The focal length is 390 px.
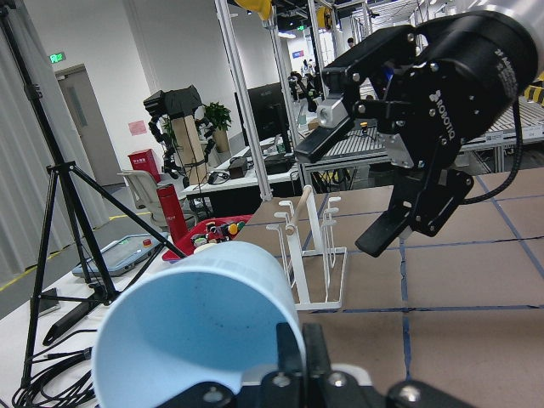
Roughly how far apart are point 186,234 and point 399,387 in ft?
4.539

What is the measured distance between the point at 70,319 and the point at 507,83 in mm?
1109

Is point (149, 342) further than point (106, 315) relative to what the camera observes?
Yes

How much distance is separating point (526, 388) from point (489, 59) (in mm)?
439

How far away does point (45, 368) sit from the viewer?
863 millimetres

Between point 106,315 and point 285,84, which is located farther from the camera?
point 285,84

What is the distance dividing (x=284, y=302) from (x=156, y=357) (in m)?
0.079

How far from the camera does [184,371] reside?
0.194 meters

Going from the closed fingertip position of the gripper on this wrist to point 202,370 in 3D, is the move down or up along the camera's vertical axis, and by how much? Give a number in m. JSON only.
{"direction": "down", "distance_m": 0.026}

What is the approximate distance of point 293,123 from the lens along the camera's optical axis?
1.943 metres

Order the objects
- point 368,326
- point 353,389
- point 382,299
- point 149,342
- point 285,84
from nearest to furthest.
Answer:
point 353,389, point 149,342, point 368,326, point 382,299, point 285,84

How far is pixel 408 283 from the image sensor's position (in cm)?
76.9

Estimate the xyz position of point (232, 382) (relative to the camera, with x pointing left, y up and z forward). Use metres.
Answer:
(0.021, -0.088, 0.196)

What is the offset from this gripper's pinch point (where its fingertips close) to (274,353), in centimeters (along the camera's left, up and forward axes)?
(1.2, -1.8, 4.2)

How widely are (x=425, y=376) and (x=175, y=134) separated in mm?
1886

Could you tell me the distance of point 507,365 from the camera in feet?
1.754

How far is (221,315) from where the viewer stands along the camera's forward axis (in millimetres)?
221

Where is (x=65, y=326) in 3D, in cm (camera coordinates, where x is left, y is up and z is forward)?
(54.5, -31.5, 102.5)

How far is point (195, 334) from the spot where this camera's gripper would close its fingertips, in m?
0.073

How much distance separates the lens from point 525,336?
577mm

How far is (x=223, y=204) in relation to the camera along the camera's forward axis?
2.237 m

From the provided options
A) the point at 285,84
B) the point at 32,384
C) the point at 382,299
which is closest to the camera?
the point at 382,299

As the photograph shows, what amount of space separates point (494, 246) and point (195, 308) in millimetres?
798

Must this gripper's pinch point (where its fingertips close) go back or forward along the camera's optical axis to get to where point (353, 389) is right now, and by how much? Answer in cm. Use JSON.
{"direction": "back", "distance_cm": 5.1}

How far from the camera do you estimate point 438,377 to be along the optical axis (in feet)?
1.775

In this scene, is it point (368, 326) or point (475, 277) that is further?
point (475, 277)

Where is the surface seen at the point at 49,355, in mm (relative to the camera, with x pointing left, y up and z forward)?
(505, -338, 885)
